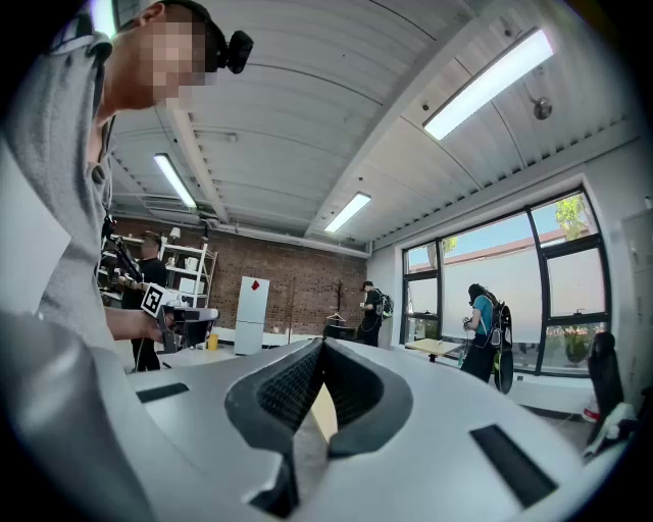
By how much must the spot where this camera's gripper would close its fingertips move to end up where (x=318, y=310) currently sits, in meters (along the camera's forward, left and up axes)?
(3.537, 0.194, -0.986)

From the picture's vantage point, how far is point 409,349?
2.590 metres

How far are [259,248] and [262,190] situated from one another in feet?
4.934

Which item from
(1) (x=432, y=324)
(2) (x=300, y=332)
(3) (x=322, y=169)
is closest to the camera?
(3) (x=322, y=169)

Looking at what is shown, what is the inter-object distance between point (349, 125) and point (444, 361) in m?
3.425

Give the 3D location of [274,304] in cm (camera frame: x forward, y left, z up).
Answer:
(333.8, 117.9, -83.3)

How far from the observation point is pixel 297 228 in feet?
11.679

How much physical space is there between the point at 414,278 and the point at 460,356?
1711mm

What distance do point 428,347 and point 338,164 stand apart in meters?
2.605

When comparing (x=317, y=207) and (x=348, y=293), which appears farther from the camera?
(x=348, y=293)

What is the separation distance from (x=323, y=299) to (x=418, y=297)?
7.027 feet

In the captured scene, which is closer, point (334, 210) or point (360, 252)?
point (334, 210)

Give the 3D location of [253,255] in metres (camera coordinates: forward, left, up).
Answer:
(3.330, 1.685, 0.278)

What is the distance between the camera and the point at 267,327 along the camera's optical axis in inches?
125.83

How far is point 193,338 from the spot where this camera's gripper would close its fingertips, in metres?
0.326

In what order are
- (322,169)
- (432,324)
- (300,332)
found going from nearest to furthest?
(322,169) < (432,324) < (300,332)

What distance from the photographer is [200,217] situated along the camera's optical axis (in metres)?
2.606

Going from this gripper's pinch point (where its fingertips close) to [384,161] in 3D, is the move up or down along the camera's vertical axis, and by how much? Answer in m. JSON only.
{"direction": "up", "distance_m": 1.283}

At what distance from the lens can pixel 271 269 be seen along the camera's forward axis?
3428 millimetres

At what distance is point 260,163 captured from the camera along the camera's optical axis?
1.691 meters

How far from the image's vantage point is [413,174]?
1614 millimetres

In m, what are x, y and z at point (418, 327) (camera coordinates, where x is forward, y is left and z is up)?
(2.742, -1.853, -1.220)

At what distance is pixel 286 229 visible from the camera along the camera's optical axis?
3.645m

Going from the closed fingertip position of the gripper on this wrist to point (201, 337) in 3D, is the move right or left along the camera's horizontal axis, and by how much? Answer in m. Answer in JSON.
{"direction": "left", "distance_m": 0.269}

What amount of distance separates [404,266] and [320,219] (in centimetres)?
211.0

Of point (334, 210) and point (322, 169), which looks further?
point (334, 210)

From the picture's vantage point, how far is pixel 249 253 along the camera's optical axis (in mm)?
3303
